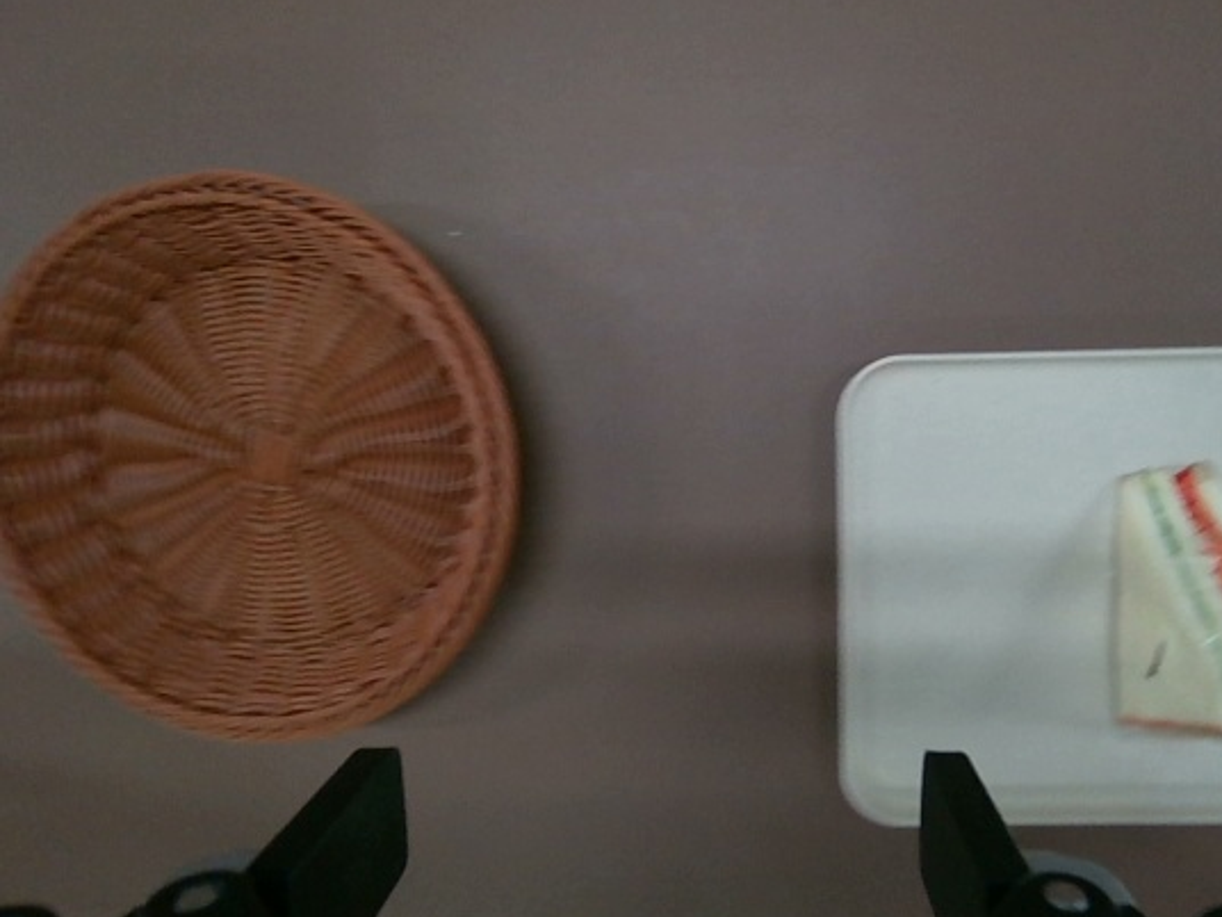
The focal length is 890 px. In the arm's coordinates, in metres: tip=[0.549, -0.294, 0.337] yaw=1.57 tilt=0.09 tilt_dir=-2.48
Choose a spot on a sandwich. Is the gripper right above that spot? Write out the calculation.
Sandwich: at (1195, 628)
Where the gripper would land: (743, 513)
Error right in the image ≈ 0.241 m
Error up in the image ≈ -0.060 m
Image right, in the arm's axes = (cos(yaw), sin(yaw)) = (cos(1.57), sin(1.57)) = (0.001, 1.000)
Image up, in the arm's axes = (-sin(yaw), cos(yaw)) = (-1.000, 0.001)
Move = error right * image right + error up * image up = 0.241 * (0.001, 1.000) + (-0.060) * (-1.000, 0.001) = (0.060, 0.241) m
Target = tip + move = (0.549, -0.294) + (0.060, 0.241) = (0.609, -0.053) m
Length of the move = sqrt(0.060^2 + 0.241^2) = 0.248 m
Lined up (within 0.02 m)? 0.248 >= 0.02, so no
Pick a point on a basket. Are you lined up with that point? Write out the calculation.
Basket: at (238, 455)
Where the gripper would land: (743, 513)
Error right in the image ≈ -0.281 m
Error up in the image ≈ 0.036 m
Image right, in the arm's axes = (cos(yaw), sin(yaw)) = (cos(1.57), sin(1.57)) = (0.001, 1.000)
Image up, in the arm's axes = (-sin(yaw), cos(yaw)) = (-1.000, 0.001)
Move = error right * image right + error up * image up = -0.281 * (0.001, 1.000) + 0.036 * (-1.000, 0.001) = (-0.036, -0.281) m
Target = tip + move = (0.549, -0.294) + (-0.036, -0.281) = (0.513, -0.575) m
Length of the move = sqrt((-0.036)^2 + (-0.281)^2) = 0.283 m
Lined up (within 0.02 m)? 0.283 >= 0.02, so no
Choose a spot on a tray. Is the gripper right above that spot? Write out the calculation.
Tray: at (979, 580)
Where the gripper would land: (743, 513)
Error right in the image ≈ 0.131 m
Error up in the image ≈ -0.038 m
Image right, in the arm's axes = (cos(yaw), sin(yaw)) = (cos(1.57), sin(1.57)) = (0.001, 1.000)
Image up, in the arm's axes = (-sin(yaw), cos(yaw)) = (-1.000, 0.001)
Move = error right * image right + error up * image up = 0.131 * (0.001, 1.000) + (-0.038) * (-1.000, 0.001) = (0.038, 0.131) m
Target = tip + move = (0.549, -0.294) + (0.038, 0.131) = (0.587, -0.163) m
Length of the move = sqrt(0.038^2 + 0.131^2) = 0.136 m
Lined up (within 0.02 m)? 0.136 >= 0.02, so no
